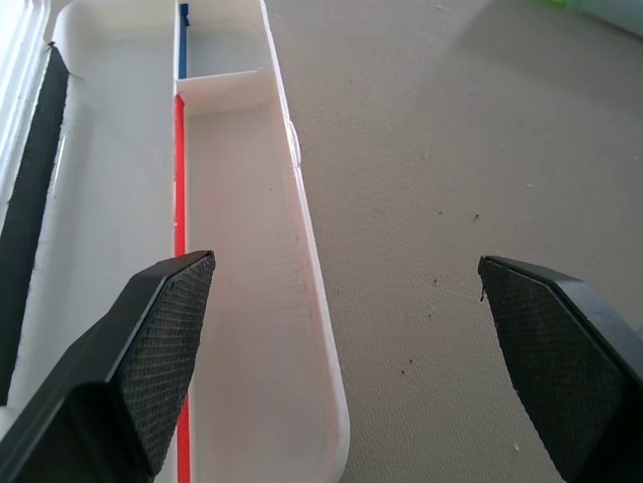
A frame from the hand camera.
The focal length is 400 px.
the spot at (156, 425) distance from viewpoint (cm):
6.6
lens-to-spot at (539, 301) distance (cm):
7.7
shallower of the spot at (583, 467) and the spot at (433, 38):
spot at (583, 467)
the spot at (467, 65) to the spot at (583, 467) dist (cm):
20.1
Euclidean the spot at (610, 352)–the spot at (559, 339) (cm):
1.0
